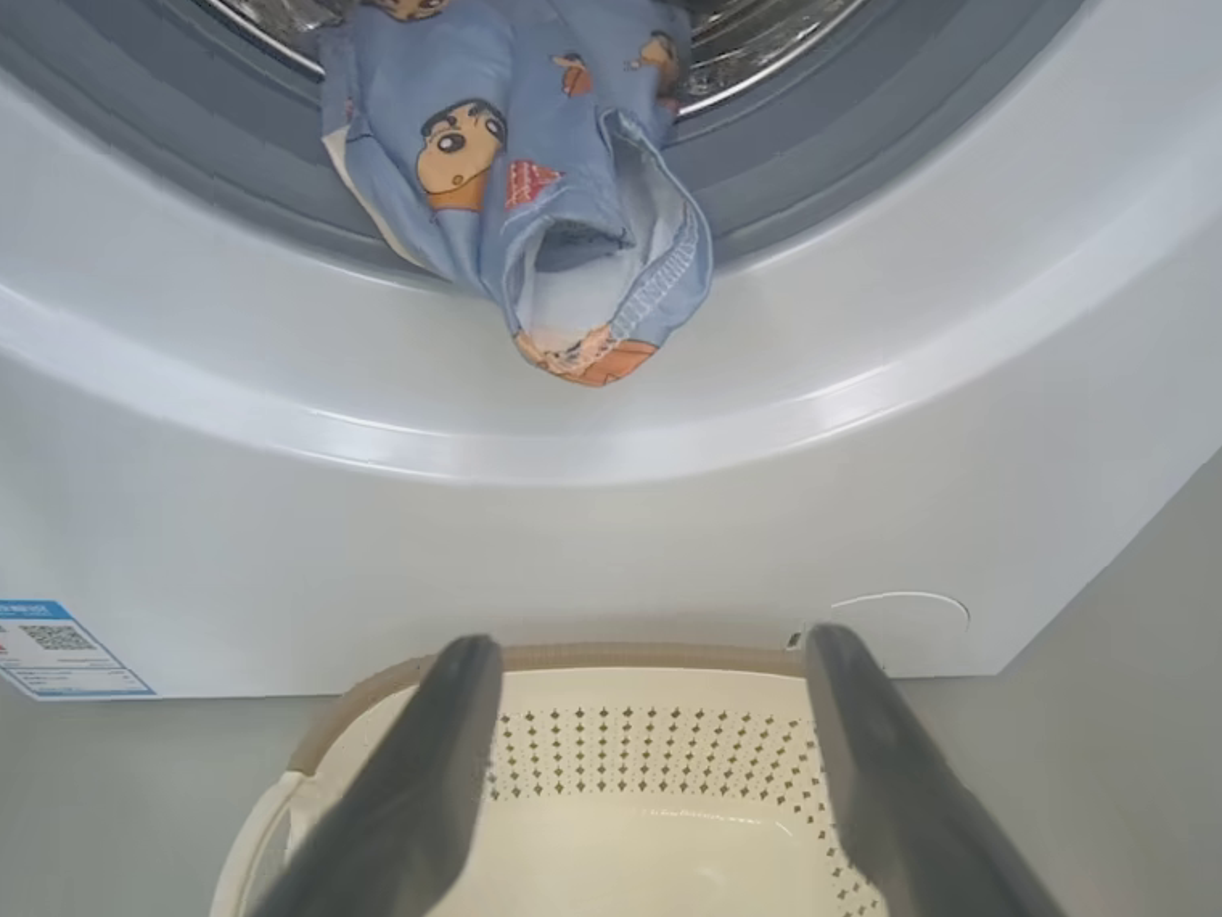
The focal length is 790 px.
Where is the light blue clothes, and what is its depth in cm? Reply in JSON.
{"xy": [526, 158], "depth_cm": 20.4}
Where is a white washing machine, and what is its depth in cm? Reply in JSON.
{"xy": [645, 546], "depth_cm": 36.2}
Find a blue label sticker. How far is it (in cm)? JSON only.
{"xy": [34, 650], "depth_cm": 39.2}
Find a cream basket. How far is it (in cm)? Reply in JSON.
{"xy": [645, 914], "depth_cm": 44.2}
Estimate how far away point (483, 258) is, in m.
0.212
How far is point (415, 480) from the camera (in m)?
0.311
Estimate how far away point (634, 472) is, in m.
0.321
